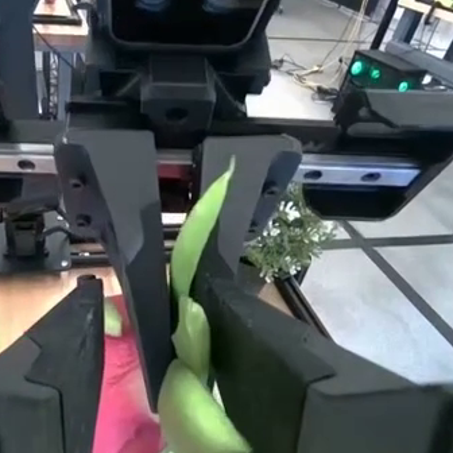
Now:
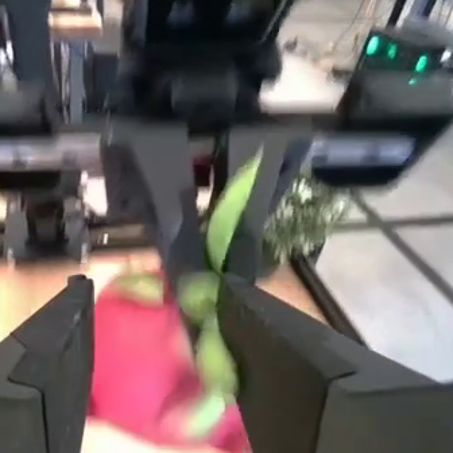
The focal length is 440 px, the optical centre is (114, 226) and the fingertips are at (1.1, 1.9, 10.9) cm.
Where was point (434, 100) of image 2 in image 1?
[445, 114]
